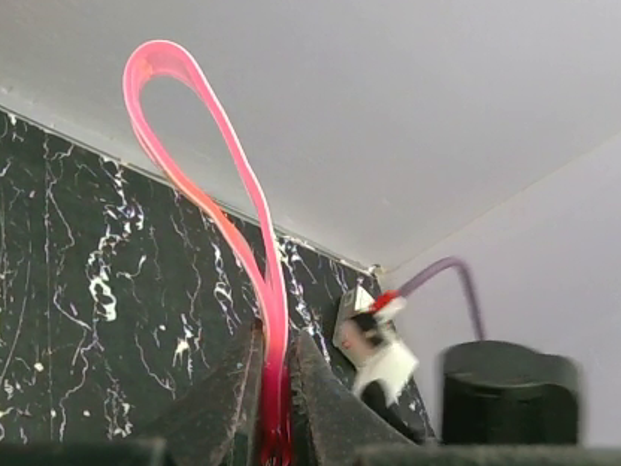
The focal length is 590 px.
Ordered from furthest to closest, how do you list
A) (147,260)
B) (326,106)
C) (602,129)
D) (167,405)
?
(602,129) → (326,106) → (147,260) → (167,405)

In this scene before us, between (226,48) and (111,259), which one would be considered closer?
(111,259)

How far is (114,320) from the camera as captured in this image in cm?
49.2

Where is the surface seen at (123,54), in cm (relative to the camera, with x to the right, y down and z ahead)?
(-18.1, -17.2, 56.6)

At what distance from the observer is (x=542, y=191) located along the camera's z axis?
0.92 metres

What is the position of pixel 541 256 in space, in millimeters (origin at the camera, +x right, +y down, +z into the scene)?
(343, 35, 885)

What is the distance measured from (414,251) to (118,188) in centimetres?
56.7

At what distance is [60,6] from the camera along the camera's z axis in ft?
1.68

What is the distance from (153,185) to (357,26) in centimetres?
27.8

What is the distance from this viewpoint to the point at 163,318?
0.54m

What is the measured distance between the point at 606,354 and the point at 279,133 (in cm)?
51.9

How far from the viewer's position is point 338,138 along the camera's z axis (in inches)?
29.41

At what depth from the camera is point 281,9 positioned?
0.58m

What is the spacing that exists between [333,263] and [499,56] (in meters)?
0.36

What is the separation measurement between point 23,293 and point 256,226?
37.0cm

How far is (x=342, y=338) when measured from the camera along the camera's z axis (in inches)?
29.44

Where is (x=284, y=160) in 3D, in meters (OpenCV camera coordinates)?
(-0.034, -0.091, 0.750)

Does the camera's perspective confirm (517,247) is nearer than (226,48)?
No

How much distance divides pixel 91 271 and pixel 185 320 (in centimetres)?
10.5

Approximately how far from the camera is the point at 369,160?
2.620 ft

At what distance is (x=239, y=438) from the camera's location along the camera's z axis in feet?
0.26

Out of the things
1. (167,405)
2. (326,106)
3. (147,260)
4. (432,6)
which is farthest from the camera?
(326,106)
